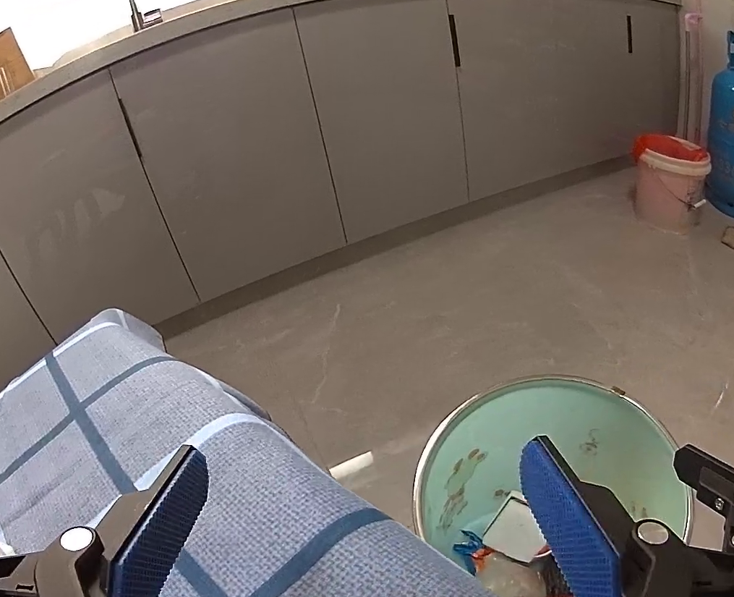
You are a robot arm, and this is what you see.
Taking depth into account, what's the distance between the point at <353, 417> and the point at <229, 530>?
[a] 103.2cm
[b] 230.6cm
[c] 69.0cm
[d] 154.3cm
[c]
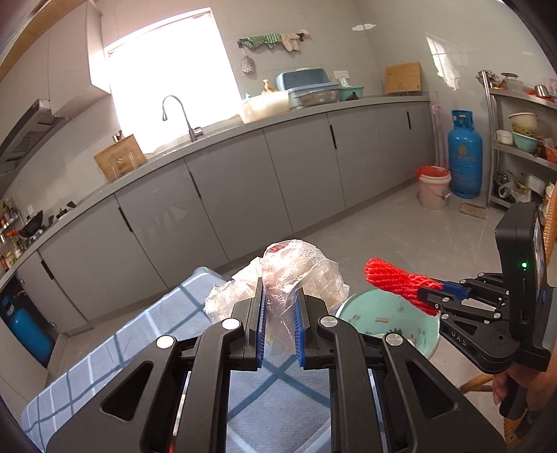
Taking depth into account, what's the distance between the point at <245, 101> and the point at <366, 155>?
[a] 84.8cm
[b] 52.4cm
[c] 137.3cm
[a]
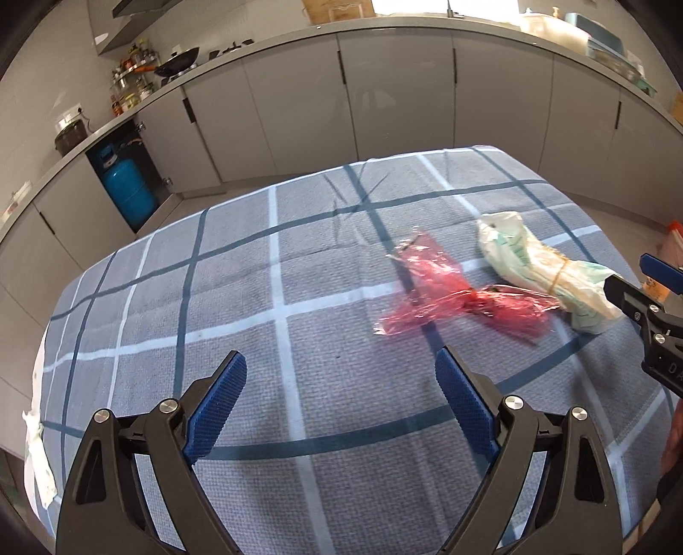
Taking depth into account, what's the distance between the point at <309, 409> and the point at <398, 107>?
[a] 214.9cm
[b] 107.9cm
[b]
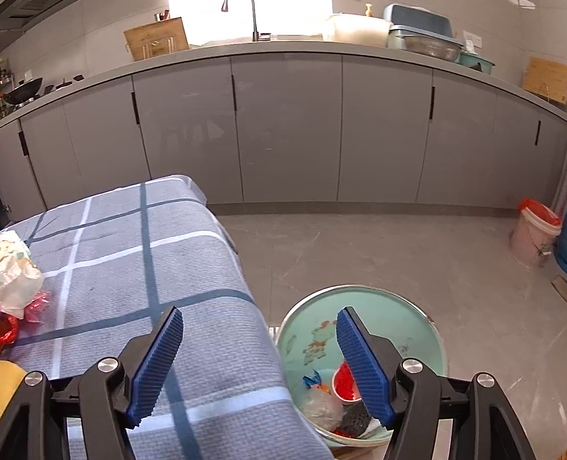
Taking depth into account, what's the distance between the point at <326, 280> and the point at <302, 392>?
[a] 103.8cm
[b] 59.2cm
[b]
